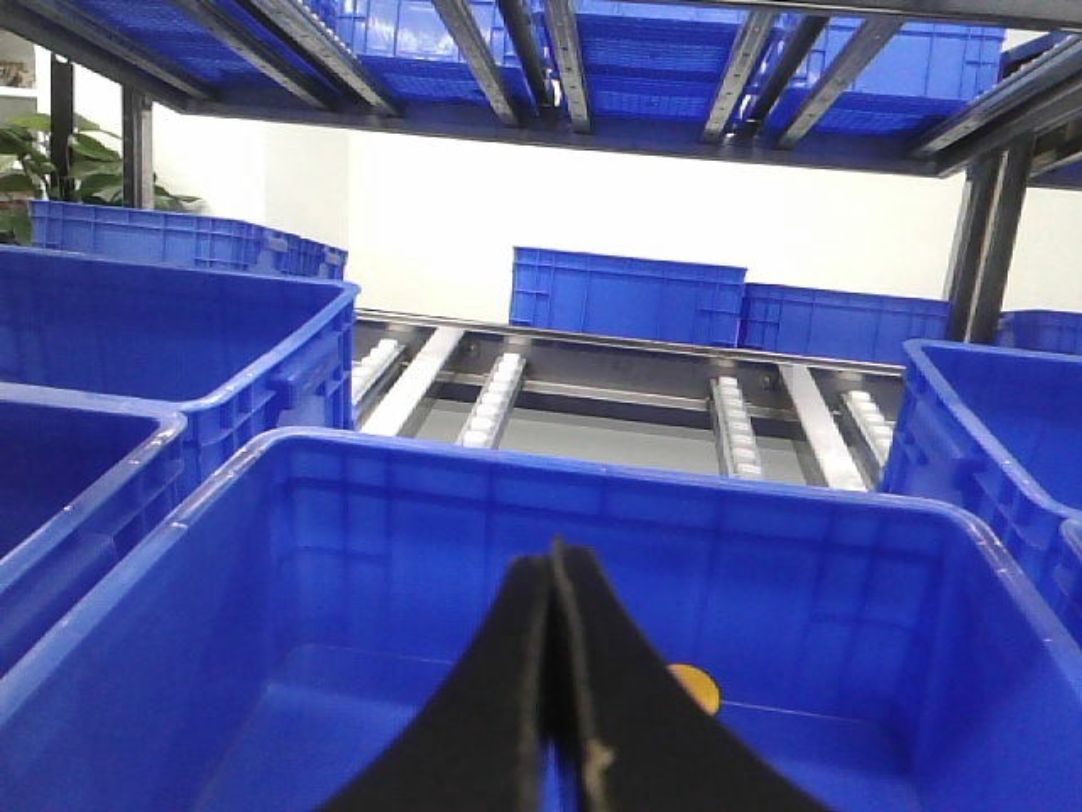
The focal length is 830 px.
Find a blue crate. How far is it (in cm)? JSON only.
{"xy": [599, 295], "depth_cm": 146.4}
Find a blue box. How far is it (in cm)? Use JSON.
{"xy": [163, 313], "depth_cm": 83.4}
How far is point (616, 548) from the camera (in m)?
0.51
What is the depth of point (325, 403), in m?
0.75
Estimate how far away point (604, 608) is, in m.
0.10
